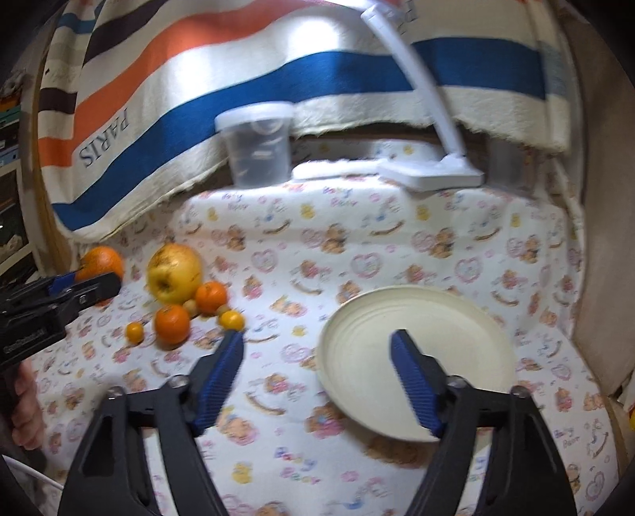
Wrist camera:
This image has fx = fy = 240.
(1) How far off is the tablecloth @ x=397, y=246 from whoever took this picture?
Solution: Approx. 10.8 in
(2) What's the distance to pixel x=181, y=282 from the camera position?
Solution: Approx. 11.2 in
(3) At what distance from the camera does pixel x=334, y=180 appear?
Solution: Approx. 11.0 in
(4) Camera-wise, pixel x=231, y=434 or pixel x=152, y=196, which is closer?
Solution: Pixel x=231, y=434
(5) Say the depth of pixel x=482, y=180.
Solution: Approx. 9.9 in
(6) Let me check the distance from the tablecloth @ x=397, y=246 to pixel x=231, y=434.
Solution: Approx. 10.2 in
